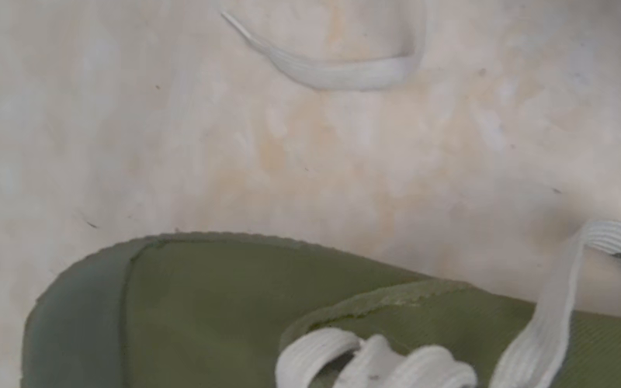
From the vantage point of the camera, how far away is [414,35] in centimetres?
20.8

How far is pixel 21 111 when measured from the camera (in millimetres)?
295

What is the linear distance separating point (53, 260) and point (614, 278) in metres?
0.266

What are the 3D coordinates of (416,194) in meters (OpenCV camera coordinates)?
(0.043, 0.002, 0.207)

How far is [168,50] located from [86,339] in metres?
0.133

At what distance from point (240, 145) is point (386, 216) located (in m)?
0.073

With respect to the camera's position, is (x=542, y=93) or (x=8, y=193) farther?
(x=8, y=193)

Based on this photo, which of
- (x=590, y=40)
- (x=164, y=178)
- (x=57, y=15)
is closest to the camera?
(x=590, y=40)

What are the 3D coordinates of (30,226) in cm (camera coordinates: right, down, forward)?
(-14.6, 2.0, 29.3)

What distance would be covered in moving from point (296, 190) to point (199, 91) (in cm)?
6.2

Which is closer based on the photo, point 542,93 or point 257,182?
point 542,93

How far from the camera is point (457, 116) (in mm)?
201

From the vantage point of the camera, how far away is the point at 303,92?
0.229 meters

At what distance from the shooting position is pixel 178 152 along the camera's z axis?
25.5cm

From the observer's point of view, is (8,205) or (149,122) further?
(8,205)

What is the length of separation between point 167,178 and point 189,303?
113 millimetres

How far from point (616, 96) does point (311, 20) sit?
118 mm

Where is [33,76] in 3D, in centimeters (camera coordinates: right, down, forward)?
(-13.5, -5.0, 29.1)

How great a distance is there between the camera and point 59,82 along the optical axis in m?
0.284

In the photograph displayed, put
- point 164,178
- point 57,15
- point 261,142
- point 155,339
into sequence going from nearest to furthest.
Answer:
point 155,339
point 261,142
point 164,178
point 57,15

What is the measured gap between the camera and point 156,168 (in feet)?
0.852

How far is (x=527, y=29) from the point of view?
19.2 cm

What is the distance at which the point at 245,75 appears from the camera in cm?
24.0
